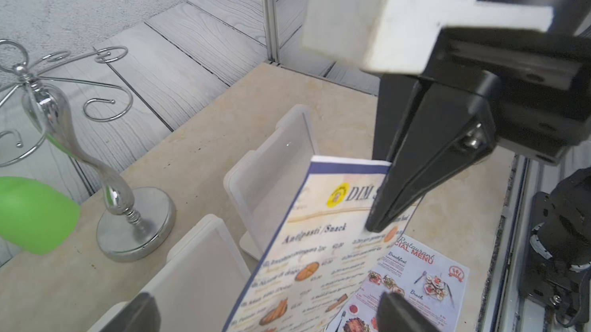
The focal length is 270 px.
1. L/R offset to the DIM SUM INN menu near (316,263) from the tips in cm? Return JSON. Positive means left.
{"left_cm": -3.0}
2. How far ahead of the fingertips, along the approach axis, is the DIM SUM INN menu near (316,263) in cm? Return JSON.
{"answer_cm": 4.0}
